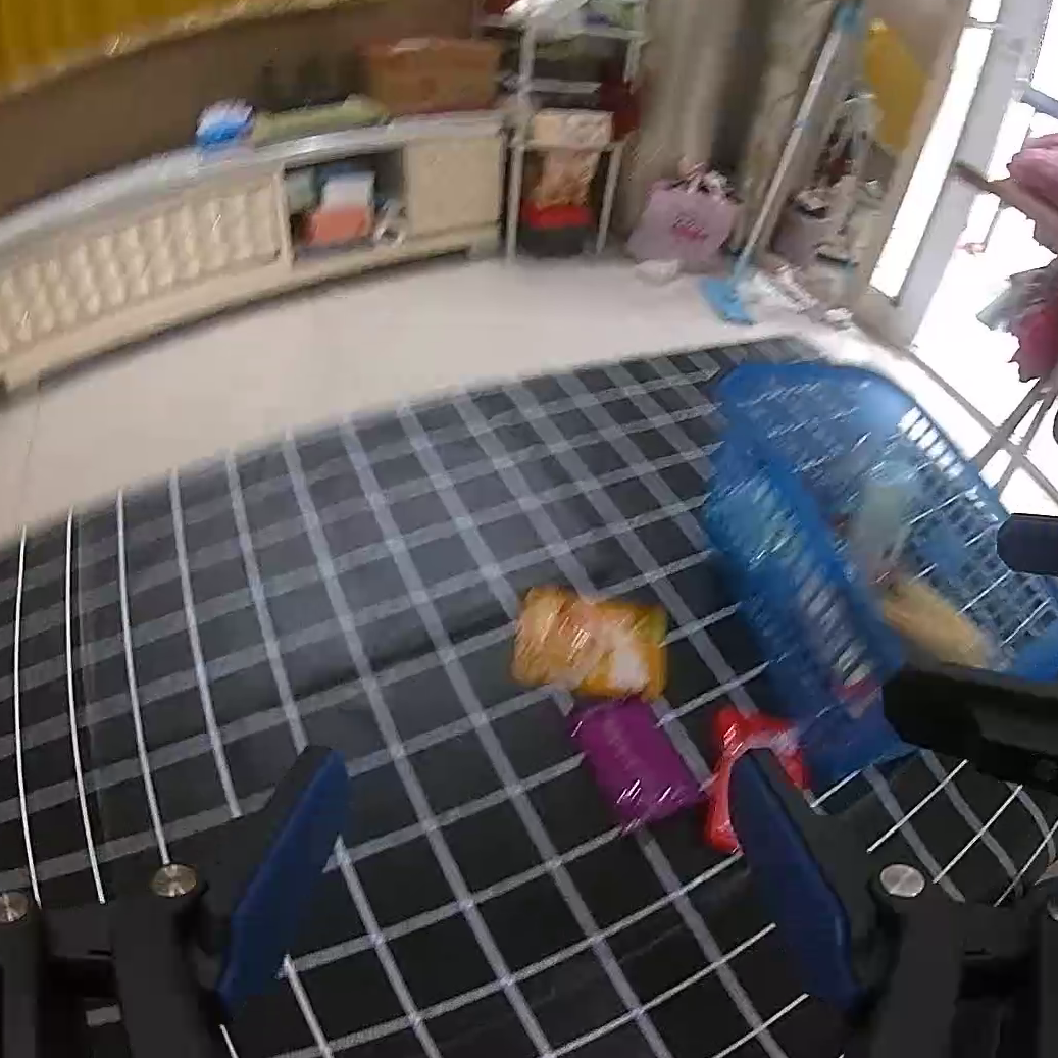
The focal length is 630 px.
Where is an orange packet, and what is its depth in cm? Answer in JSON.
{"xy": [590, 640], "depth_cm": 38.7}
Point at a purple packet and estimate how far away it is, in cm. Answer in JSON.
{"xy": [632, 764], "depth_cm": 33.9}
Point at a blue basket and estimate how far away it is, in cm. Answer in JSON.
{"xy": [789, 554], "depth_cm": 33.4}
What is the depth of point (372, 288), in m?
1.476
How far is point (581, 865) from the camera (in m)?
0.310
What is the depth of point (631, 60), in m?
1.223
